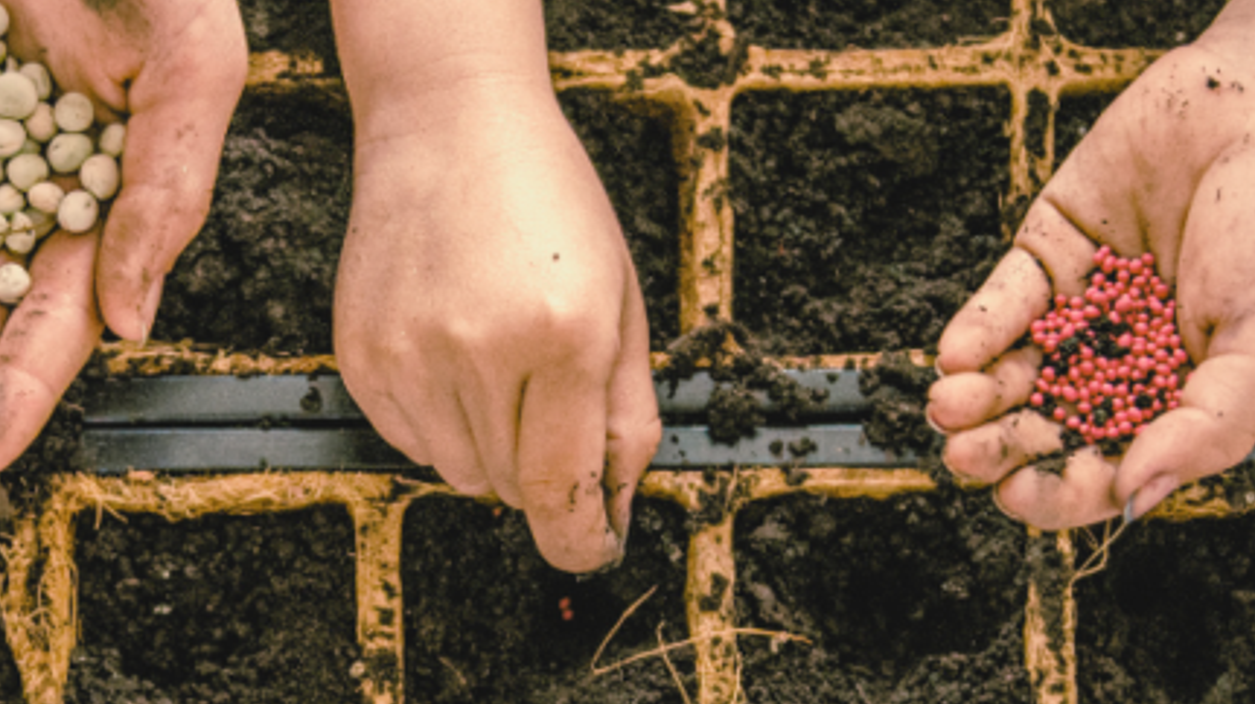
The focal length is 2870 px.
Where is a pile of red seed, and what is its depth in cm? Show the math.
Location: (1110, 353)
Edge pixels: (1087, 446), (1139, 254)
Size in pixels = √((1139 − 1087)² + (446 − 254)²) = 199 px
Actual size ≈ 3.0 cm
Depth = focal length × actual size / size in pixels = 2870 × 3.0 / 199 = 43.3 cm
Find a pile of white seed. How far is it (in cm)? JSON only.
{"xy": [13, 144], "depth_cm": 43.5}
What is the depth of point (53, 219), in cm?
44.2
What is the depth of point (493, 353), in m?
0.42
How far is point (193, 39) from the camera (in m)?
0.43
